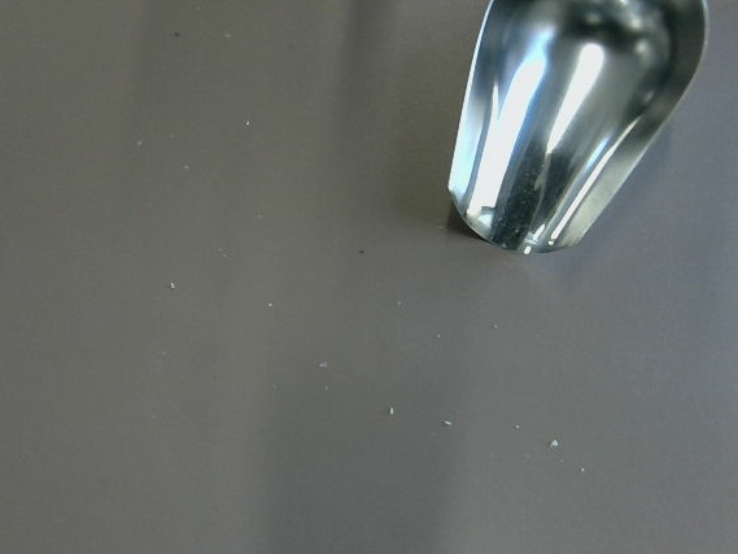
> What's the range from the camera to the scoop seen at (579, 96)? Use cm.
Roughly 28.4 cm
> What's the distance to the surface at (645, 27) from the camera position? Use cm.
Roughly 27.5 cm
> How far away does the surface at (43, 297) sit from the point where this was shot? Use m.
Roughly 0.344 m
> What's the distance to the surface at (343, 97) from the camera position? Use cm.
Roughly 32.3 cm
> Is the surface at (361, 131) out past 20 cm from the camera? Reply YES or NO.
YES
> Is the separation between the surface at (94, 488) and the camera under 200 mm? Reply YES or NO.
NO
